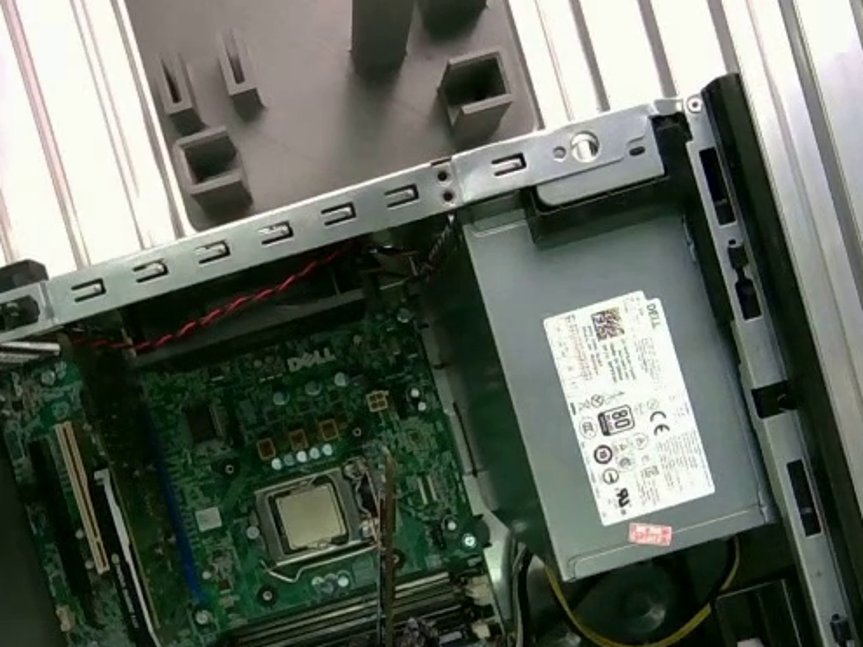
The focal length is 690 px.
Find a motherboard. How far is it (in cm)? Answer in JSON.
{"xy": [203, 499], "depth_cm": 39.1}
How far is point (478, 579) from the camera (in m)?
0.387
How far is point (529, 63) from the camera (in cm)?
39.7
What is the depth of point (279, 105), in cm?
39.4
